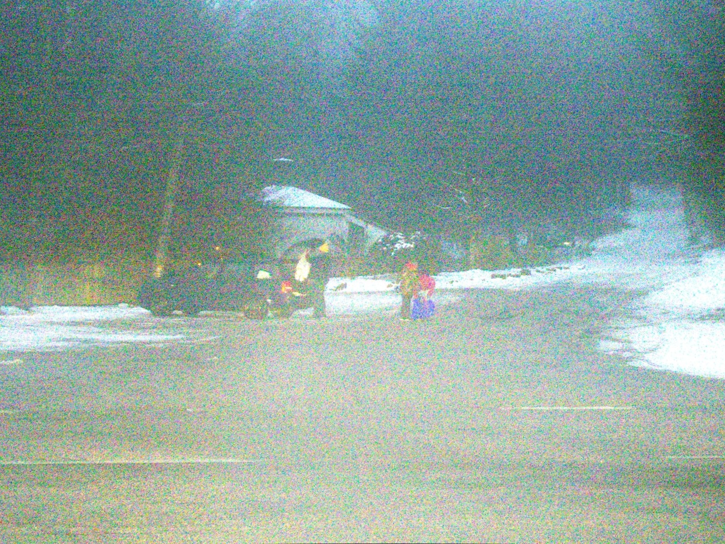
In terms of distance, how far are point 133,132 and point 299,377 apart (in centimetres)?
1751

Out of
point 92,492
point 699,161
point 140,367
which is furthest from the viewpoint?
point 699,161

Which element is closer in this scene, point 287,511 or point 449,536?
point 449,536

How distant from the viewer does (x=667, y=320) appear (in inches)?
1426

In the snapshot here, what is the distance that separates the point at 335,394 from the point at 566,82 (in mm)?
52105

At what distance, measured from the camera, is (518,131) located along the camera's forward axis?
6903cm

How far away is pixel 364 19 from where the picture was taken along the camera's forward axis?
140 feet

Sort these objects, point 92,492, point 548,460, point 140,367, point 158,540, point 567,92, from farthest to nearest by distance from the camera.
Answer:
point 567,92 > point 140,367 > point 548,460 > point 92,492 > point 158,540

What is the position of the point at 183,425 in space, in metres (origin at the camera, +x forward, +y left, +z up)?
(13.29, 1.53, -1.30)

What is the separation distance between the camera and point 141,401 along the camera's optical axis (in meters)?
15.6

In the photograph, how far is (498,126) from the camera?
226ft

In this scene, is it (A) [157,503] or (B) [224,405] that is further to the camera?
(B) [224,405]

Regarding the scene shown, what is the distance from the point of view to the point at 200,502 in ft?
30.9

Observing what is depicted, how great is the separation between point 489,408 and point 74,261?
919 inches

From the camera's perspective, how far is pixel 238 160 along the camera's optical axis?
146ft

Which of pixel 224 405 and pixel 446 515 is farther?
pixel 224 405

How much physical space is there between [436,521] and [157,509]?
1.68m

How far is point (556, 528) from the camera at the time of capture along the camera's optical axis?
8.61 metres

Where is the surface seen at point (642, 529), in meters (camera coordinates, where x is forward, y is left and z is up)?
(8.59, -1.55, -1.42)

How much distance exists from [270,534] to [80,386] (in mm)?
9907

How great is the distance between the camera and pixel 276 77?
139 ft

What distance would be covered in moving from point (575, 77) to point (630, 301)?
23151 millimetres

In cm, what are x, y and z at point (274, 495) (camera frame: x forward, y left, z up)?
(957, 54, -137)
